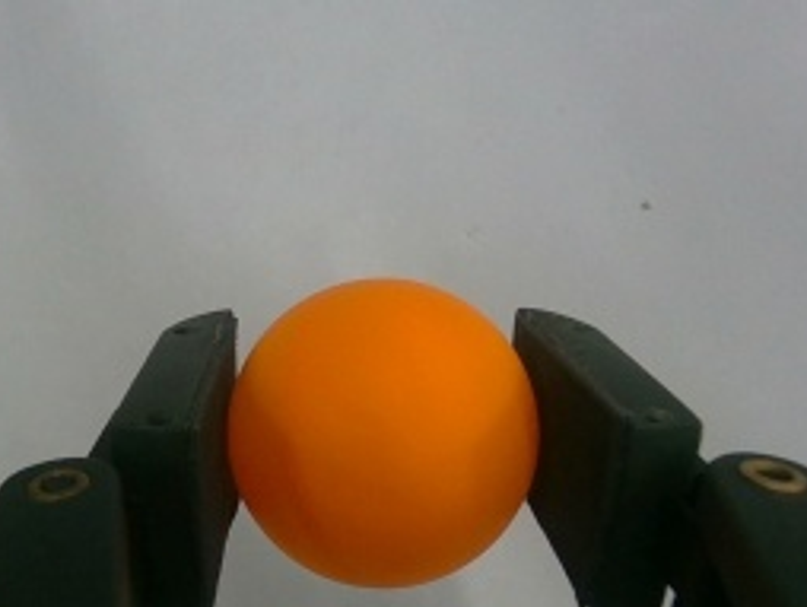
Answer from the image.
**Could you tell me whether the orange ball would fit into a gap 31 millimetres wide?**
no

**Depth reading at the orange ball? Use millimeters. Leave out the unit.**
85

